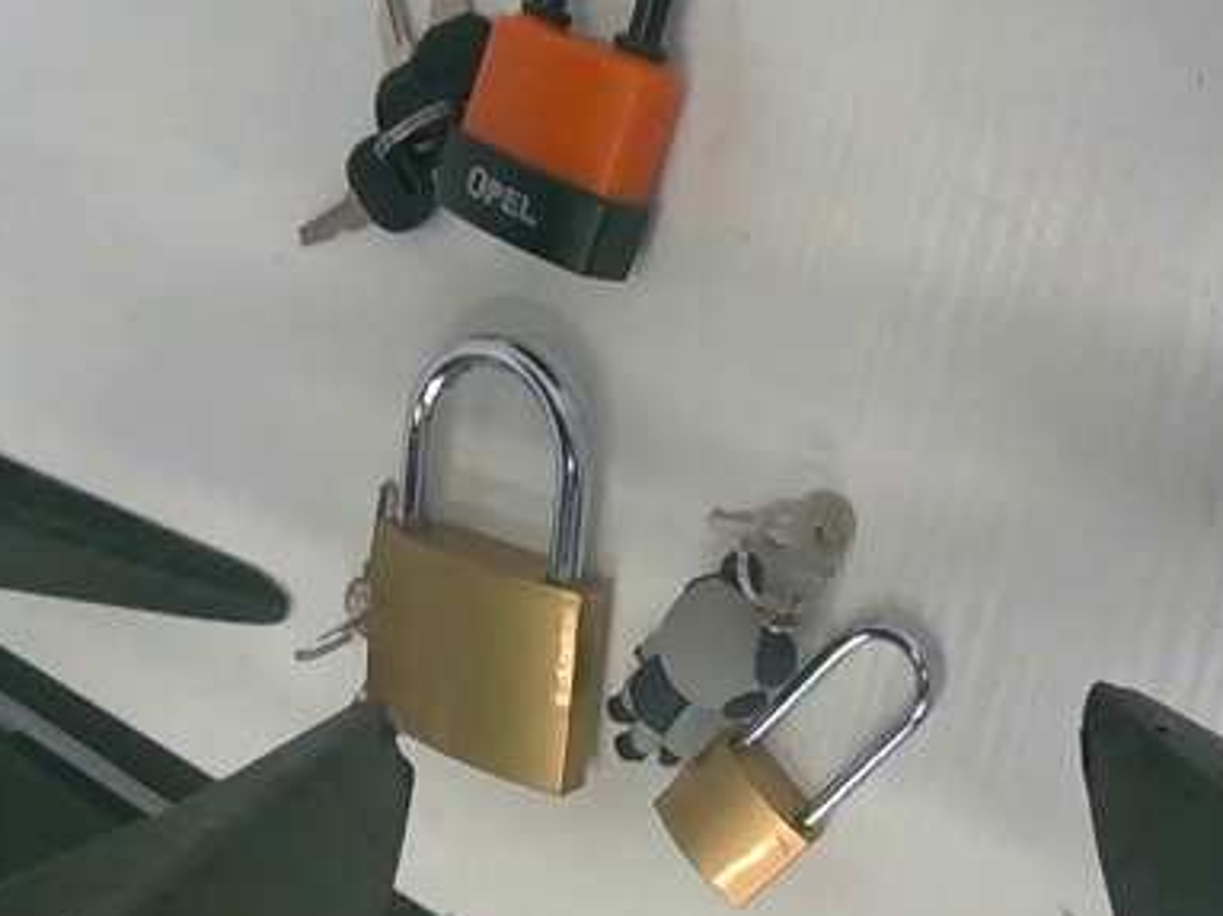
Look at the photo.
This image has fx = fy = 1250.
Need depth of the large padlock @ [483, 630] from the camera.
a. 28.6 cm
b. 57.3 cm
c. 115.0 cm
a
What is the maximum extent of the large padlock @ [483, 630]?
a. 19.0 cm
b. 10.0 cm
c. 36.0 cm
b
